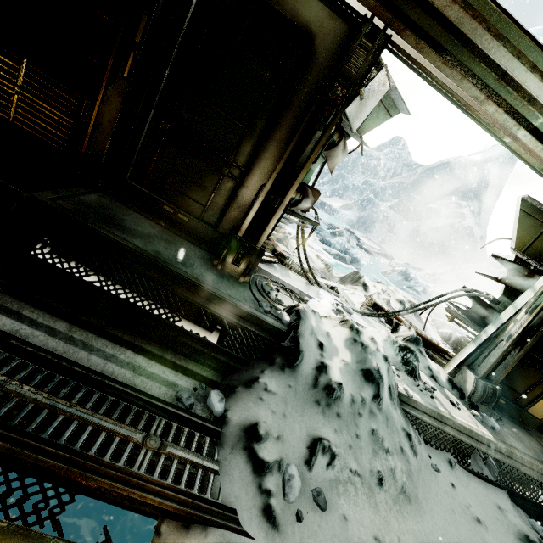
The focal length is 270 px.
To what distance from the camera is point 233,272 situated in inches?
121

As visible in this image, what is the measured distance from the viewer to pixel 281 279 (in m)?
3.83

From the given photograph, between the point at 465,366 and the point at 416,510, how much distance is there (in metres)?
2.48

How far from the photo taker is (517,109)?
260cm

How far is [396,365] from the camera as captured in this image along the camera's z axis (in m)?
3.51

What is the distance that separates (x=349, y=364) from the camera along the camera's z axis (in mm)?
2736

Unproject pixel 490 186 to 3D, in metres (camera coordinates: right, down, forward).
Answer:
(48.17, -18.73, 59.62)

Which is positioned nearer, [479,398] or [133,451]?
[133,451]

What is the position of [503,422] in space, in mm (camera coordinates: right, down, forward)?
(3400, 2219, 3979)

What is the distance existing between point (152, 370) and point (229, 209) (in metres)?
1.90

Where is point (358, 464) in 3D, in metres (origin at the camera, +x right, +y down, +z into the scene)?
(0.69, 1.52, 2.14)

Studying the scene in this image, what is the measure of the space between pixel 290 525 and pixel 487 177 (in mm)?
73943

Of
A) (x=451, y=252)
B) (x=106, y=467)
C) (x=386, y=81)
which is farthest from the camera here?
(x=451, y=252)

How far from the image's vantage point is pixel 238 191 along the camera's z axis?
3.10m

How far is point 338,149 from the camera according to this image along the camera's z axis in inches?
129

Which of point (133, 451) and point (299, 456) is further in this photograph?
point (299, 456)

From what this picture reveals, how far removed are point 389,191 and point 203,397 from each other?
68.4 metres

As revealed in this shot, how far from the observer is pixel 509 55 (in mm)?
2320

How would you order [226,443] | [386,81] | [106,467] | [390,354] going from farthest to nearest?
[390,354]
[386,81]
[226,443]
[106,467]

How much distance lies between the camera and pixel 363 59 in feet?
8.22

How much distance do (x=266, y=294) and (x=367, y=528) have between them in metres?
2.07

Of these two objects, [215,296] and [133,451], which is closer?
[133,451]

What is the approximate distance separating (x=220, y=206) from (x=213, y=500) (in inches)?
105
